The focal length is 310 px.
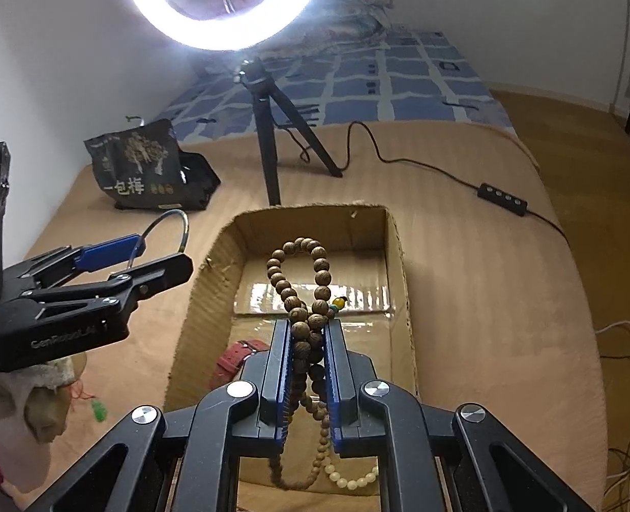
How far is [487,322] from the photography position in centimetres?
25.9

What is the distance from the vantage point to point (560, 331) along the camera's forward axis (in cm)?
23.2

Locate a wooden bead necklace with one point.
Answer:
(296,303)

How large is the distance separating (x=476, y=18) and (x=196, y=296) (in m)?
1.615

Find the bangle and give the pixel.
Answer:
(184,228)

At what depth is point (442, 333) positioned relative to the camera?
0.262 meters

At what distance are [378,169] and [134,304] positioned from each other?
0.376 metres

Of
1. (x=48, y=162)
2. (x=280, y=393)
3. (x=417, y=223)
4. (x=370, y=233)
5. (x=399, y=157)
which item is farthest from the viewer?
(x=48, y=162)

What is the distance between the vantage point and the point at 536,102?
1.168 meters

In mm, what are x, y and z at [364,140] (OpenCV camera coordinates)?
(83, -189, 486)

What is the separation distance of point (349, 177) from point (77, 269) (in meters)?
0.355

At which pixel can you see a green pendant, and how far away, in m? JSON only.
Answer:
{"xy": [97, 411], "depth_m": 0.255}

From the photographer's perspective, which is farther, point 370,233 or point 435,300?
point 370,233

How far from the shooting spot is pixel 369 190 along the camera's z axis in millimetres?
404

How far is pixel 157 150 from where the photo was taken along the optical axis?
0.388 m

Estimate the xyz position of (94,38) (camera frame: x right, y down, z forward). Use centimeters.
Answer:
(-61.9, -60.8, 55.3)

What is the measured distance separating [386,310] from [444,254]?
0.096 meters

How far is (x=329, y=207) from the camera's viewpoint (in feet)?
0.984

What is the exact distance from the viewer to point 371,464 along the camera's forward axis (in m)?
0.195

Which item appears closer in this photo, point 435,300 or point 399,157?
point 435,300

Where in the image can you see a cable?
(501, 198)
